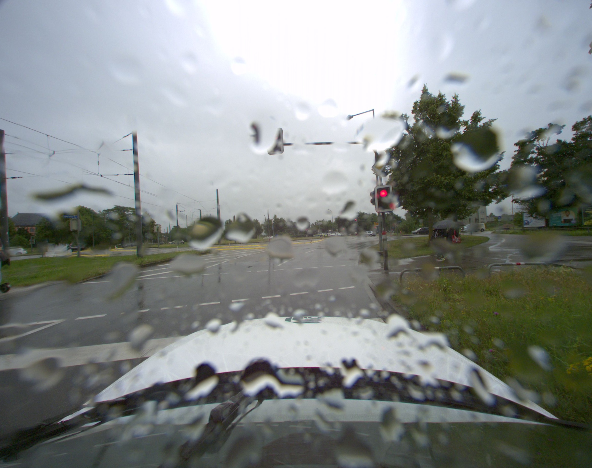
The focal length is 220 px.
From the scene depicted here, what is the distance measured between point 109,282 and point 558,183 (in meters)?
53.4

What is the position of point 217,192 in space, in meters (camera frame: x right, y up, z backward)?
(-13.10, 6.22, -34.89)

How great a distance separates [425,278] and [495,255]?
7938 millimetres

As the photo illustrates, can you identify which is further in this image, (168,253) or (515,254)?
(168,253)

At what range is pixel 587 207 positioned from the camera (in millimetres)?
29558

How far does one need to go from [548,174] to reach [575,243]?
32942 mm

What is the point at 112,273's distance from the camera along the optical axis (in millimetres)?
8815

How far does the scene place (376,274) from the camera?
7768 millimetres

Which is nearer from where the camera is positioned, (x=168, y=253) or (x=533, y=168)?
(x=168, y=253)

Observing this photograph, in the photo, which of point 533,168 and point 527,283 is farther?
point 533,168

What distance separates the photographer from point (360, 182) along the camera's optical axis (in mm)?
8691

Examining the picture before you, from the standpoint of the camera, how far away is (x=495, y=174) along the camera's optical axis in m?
20.5

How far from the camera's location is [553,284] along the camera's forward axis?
4355mm

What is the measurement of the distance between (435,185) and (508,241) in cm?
866

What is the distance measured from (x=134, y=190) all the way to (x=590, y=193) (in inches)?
2027

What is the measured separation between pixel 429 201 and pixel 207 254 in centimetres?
1757

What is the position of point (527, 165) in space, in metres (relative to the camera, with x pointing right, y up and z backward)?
(37.89, 10.98, -36.89)

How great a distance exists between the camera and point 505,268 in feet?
17.7

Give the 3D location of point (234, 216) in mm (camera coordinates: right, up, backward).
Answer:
(-9568, 2362, -32118)

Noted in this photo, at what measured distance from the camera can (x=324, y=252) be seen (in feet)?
149

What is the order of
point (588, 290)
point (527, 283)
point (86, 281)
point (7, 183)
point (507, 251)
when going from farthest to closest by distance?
point (7, 183), point (507, 251), point (86, 281), point (527, 283), point (588, 290)

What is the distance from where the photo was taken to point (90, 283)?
293 inches

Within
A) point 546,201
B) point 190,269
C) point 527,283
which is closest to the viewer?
point 527,283
